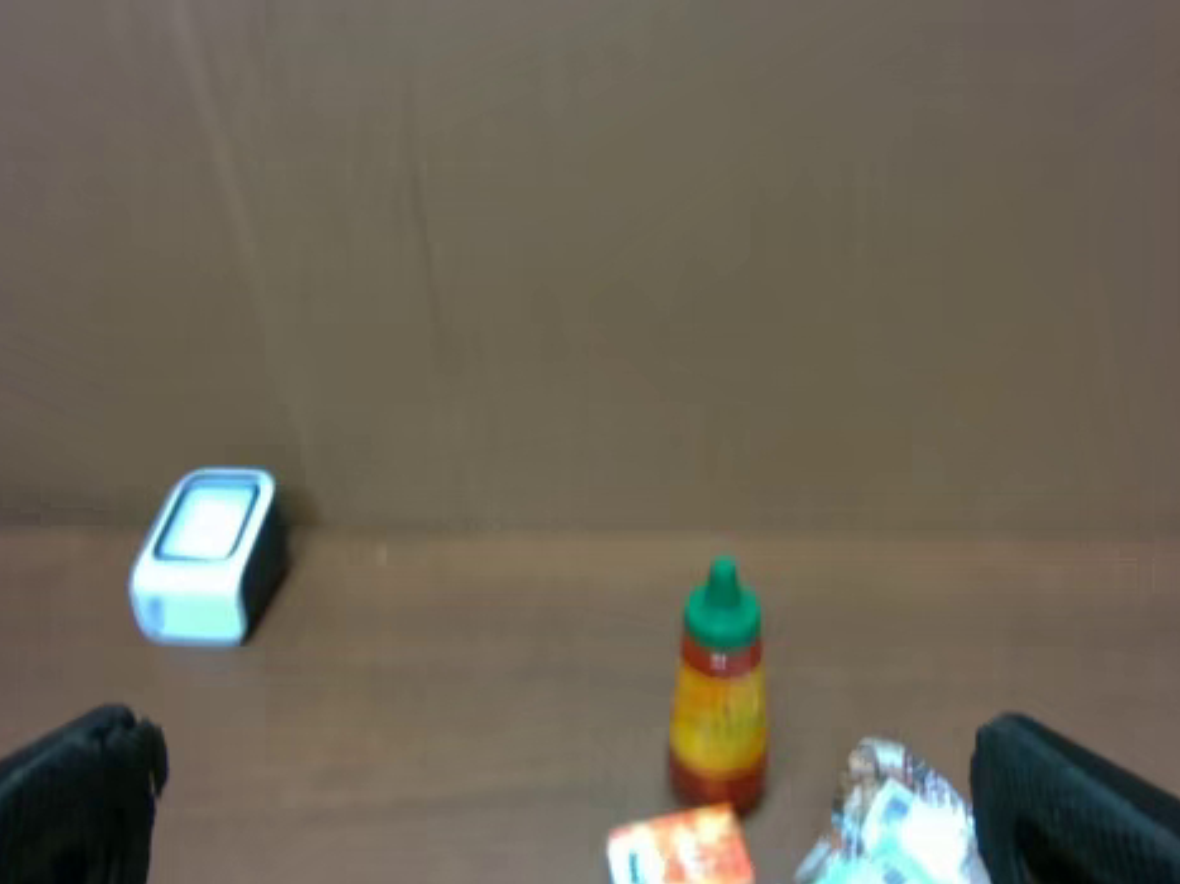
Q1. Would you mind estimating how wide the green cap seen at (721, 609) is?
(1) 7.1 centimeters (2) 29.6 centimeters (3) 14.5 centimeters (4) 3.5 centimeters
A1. (4)

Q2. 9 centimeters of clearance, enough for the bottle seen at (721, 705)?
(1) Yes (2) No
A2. (1)

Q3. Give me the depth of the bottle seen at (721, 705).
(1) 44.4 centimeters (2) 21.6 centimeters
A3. (1)

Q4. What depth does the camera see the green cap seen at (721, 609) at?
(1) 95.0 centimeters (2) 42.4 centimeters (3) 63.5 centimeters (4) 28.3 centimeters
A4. (2)

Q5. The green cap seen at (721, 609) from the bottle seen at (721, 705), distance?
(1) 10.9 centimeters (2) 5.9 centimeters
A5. (2)

